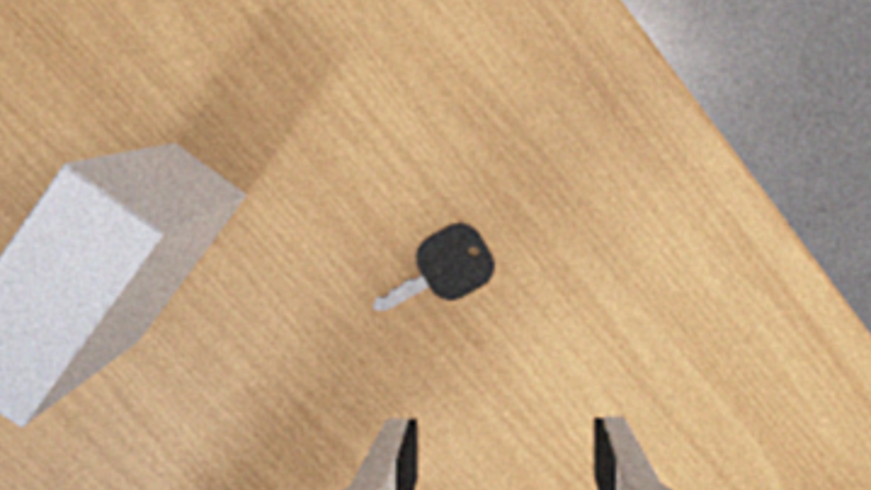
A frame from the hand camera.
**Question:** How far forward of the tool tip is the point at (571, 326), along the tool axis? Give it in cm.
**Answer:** 11.8 cm.

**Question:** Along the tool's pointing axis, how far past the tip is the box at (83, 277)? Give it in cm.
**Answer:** 4.6 cm.

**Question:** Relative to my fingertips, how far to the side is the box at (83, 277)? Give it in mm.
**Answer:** Left 114 mm.

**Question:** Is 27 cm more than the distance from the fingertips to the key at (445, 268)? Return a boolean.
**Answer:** True

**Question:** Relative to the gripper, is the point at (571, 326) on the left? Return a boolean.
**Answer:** False

